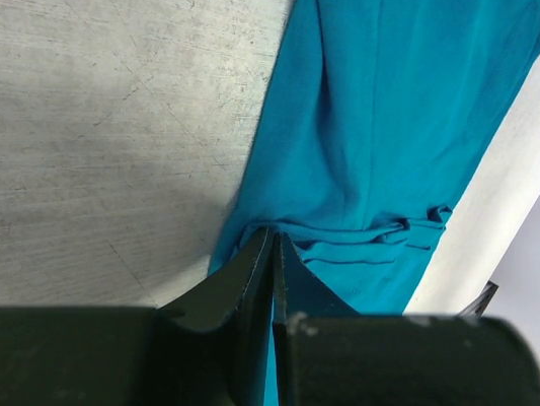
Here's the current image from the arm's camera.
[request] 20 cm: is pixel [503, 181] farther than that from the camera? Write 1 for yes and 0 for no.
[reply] 1
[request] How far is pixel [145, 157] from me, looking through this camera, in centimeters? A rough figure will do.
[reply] About 11 cm from the camera.
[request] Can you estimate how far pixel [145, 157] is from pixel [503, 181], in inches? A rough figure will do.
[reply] Roughly 15 in.
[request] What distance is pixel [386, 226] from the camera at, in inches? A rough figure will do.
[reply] That's 8 in.
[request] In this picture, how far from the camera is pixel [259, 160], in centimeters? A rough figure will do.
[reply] It's roughly 14 cm from the lens.
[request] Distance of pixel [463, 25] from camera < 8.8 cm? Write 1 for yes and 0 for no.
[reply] 0
